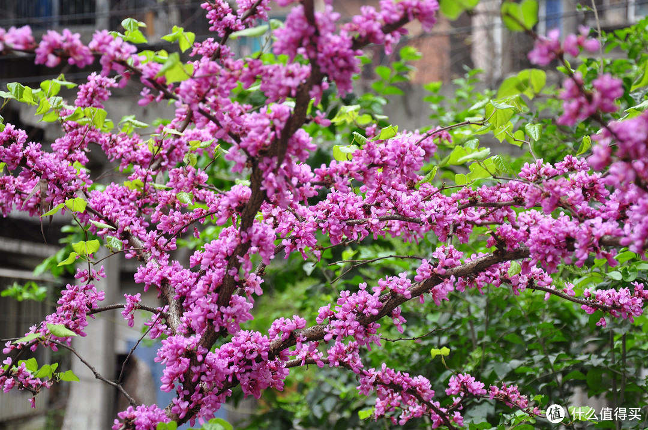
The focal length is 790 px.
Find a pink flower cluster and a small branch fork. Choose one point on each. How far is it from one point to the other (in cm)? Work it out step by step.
Pink flower cluster: at (555, 49), depth: about 63.9 cm
Small branch fork: at (97, 373), depth: about 91.8 cm
Gap across the image: about 55.4 cm
Depth gap = 91.8 - 63.9 = 27.9 cm
Straight-line distance = sqrt(gap across the image^2 + depth gap^2) = sqrt(55.4^2 + 27.9^2) = 62.0 cm
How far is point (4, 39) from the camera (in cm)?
67.1
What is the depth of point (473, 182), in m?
0.867
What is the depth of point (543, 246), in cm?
79.8
